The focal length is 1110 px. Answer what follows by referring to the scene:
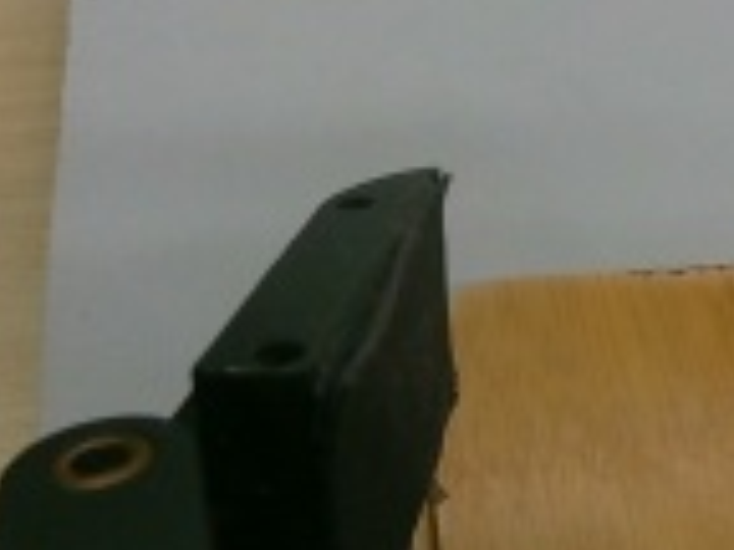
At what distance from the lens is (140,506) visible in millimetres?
70

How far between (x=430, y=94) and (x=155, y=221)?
0.048 meters

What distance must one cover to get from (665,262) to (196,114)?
3.05 inches

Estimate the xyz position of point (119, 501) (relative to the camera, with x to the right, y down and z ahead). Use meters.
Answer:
(-0.013, 0.013, 0.071)

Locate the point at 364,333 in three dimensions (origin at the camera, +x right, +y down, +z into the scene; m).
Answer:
(0.000, 0.004, 0.081)

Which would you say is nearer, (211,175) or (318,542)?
(318,542)

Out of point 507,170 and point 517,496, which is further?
point 507,170

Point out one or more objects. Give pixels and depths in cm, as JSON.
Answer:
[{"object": "trivet", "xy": [665, 420], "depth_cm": 14.6}]

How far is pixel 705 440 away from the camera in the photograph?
0.144m

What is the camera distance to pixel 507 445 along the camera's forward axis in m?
0.144

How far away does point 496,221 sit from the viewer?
0.175 metres

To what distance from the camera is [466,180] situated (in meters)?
0.179

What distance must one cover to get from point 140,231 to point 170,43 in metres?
0.036

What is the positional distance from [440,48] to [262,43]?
0.030m

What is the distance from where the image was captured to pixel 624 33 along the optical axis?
0.646 ft

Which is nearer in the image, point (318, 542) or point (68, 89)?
point (318, 542)

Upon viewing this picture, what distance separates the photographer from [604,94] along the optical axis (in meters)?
0.189

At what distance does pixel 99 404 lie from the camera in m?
0.159
